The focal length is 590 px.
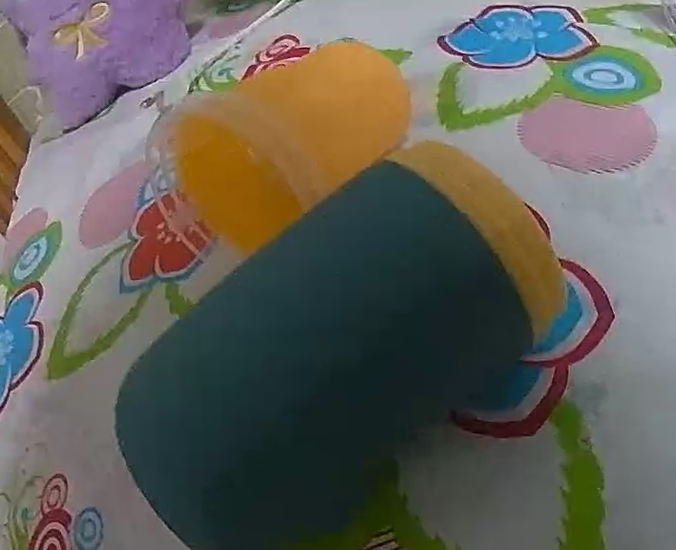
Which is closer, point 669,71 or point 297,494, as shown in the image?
point 297,494

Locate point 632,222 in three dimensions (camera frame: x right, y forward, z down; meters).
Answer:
(0.096, 0.180, -0.022)

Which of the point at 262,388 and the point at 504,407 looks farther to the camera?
the point at 504,407

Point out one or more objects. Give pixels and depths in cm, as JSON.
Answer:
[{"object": "orange cup", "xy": [289, 138], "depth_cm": 17.2}]

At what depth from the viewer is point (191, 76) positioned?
39.4 cm

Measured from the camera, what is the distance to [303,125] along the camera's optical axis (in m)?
0.18

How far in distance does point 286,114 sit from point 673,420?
14.4 cm

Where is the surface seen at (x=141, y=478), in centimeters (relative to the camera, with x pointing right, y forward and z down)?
(-4.8, 12.6, 4.3)

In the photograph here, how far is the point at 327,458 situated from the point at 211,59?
352 mm

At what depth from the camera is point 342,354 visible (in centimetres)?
12.4

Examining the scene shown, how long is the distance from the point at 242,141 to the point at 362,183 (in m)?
0.05

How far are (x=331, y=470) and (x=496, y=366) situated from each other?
0.153 ft

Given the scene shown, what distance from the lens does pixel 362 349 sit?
12.4 cm

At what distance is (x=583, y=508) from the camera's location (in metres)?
0.13

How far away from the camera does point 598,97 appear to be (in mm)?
231

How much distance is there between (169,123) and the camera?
0.622 ft

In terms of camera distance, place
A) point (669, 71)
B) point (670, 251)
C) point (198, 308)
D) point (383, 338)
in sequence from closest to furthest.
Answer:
point (383, 338)
point (198, 308)
point (670, 251)
point (669, 71)

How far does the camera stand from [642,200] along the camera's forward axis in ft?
0.61
